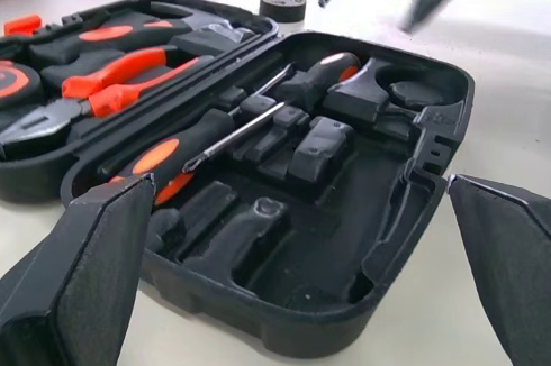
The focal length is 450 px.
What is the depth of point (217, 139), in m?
0.231
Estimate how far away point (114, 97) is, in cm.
24.1
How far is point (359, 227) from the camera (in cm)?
20.5
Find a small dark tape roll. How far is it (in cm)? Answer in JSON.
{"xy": [281, 6], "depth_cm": 44.3}
